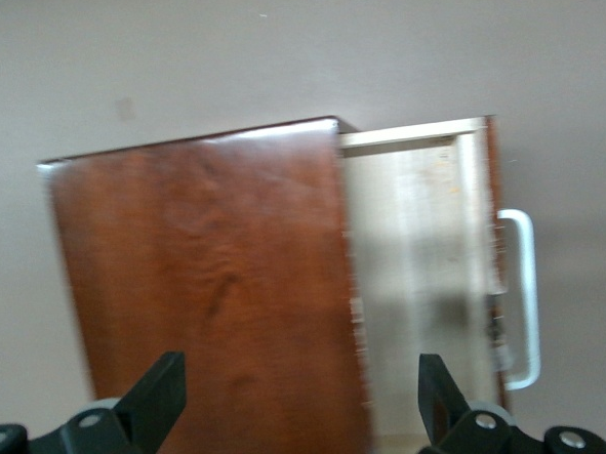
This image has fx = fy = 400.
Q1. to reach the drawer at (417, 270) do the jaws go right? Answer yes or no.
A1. Yes.

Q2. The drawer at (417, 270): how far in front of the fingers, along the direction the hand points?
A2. 22.4 cm.

